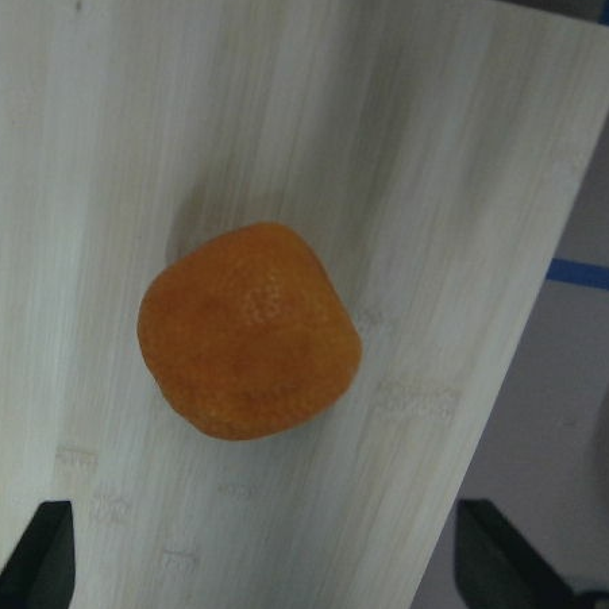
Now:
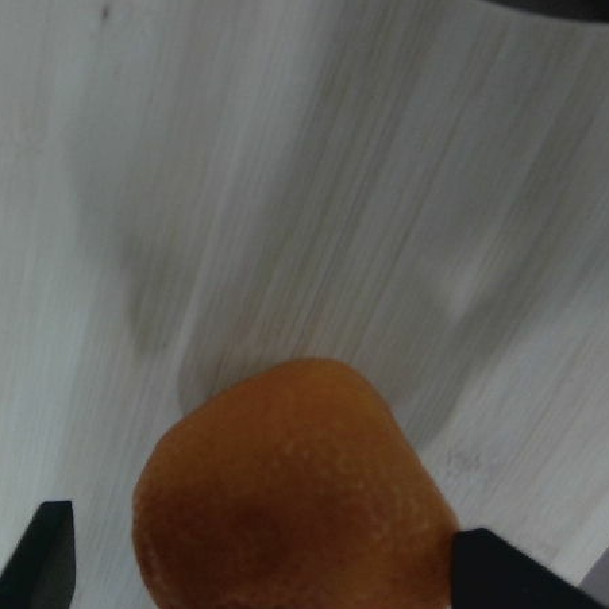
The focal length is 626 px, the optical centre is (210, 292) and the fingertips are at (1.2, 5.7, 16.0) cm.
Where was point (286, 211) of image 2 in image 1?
[211, 128]
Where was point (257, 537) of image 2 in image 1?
[216, 315]
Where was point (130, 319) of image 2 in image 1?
[114, 218]
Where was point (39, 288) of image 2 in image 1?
[49, 200]
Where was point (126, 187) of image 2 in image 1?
[102, 120]
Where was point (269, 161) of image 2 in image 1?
[194, 93]
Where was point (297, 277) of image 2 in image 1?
[225, 176]
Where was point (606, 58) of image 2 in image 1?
[401, 6]
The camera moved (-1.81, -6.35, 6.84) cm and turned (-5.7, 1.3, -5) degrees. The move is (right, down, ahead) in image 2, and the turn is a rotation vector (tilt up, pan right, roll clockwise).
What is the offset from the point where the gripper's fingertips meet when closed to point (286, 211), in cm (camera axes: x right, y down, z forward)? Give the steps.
Same point in image 1: (211, 128)
Lens distortion: small
Corrected for the turn = (211, 128) rotated by (5.7, -1.3, 5) degrees = (214, 60)
Shift in y = 60 - 211 = -151 px
Pixels from centre = 60 - 292 = -232 px
Depth = (focal length * move down - pixels from centre * move ahead) / shift = (626 * (-6.35) - (-232) * 6.84) / (-151) = (-3975.1 - (-1586.88)) / (-151) = -2388.22 / (-151) = 15.8 cm
Right of the camera = (x - centre x) * depth / focal length = (286 - 210) * 15.8 / 626 = 1.9 cm
Down from the camera = (y - centre y) * depth / focal length = (211 - 292) * 15.8 / 626 = -2.0 cm
Offset = (right, down, depth) - fingertips = (1.9, -2.0, 15.8) - (1.2, 5.7, 16.0) = (0.7, -7.7, -0.2) cm
Between the fingers? no
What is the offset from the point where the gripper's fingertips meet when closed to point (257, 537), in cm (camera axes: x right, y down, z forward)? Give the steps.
Same point in image 1: (216, 315)
Lens distortion: small
Corrected for the turn = (216, 315) rotated by (5.7, -1.3, 5) degrees = (202, 253)
Shift in y = 253 - 537 = -284 px
Pixels from centre = 253 - 292 = -39 px
Depth = (focal length * move down - pixels from centre * move ahead) / shift = (626 * (-6.35) - (-39) * 6.84) / (-284) = (-3975.1 - (-266.76)) / (-284) = -3708.34 / (-284) = 13.1 cm
Right of the camera = (x - centre x) * depth / focal length = (257 - 210) * 13.1 / 626 = 1.0 cm
Down from the camera = (y - centre y) * depth / focal length = (537 - 292) * 13.1 / 626 = 5.1 cm
Offset = (right, down, depth) - fingertips = (1.0, 5.1, 13.1) - (1.2, 5.7, 16.0) = (-0.2, -0.6, -2.9) cm
Between the fingers? maybe
